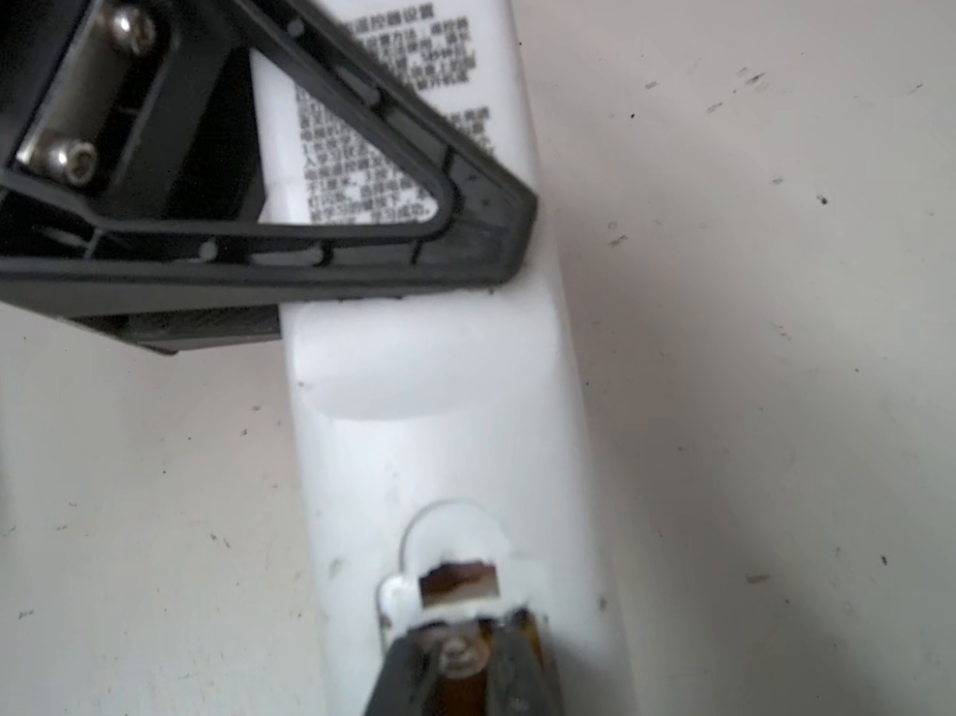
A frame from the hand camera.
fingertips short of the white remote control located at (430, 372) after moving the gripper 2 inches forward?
Nope.
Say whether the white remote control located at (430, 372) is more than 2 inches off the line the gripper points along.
Nope.
